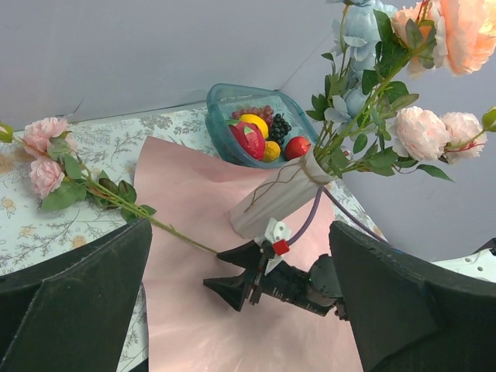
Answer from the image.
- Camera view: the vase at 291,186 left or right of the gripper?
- right
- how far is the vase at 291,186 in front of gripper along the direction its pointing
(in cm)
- 26 cm
